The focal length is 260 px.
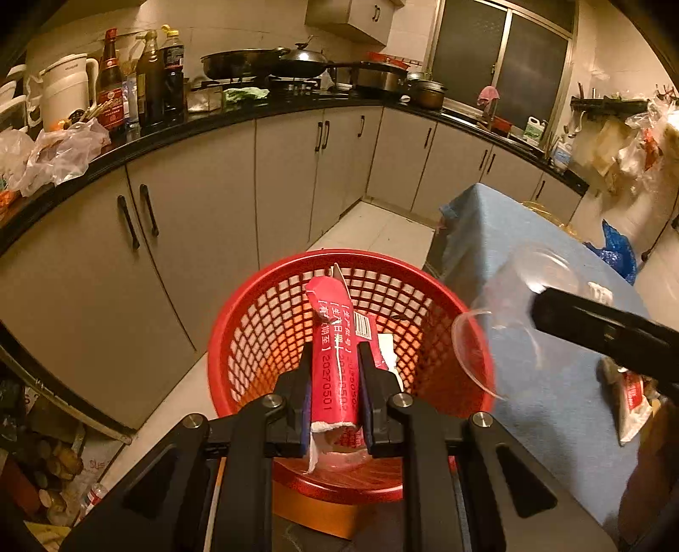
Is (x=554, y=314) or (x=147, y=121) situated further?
(x=147, y=121)

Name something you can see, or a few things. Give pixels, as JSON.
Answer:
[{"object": "clear plastic cup", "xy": [509, 322]}]

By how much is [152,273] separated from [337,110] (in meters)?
0.938

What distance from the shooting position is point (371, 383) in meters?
0.087

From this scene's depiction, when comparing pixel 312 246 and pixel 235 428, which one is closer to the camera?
pixel 235 428

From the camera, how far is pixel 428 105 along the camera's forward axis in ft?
4.806

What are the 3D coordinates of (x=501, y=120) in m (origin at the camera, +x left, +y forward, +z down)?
(-1.242, 1.389, -1.216)

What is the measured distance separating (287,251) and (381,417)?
1.120 meters

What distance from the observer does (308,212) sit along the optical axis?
1164 mm

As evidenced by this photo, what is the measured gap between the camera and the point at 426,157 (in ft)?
4.727

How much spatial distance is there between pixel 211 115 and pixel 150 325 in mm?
542

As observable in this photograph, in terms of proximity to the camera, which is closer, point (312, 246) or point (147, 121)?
point (147, 121)

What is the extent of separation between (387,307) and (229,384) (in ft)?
0.536

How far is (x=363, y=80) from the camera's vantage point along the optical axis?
1277 mm

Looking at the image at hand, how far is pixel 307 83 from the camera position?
971 mm

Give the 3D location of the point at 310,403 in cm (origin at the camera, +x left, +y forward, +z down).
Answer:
(0.9, 8.2, 4.1)

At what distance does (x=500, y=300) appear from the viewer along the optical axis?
231 millimetres

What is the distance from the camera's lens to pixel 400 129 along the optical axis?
1400 millimetres
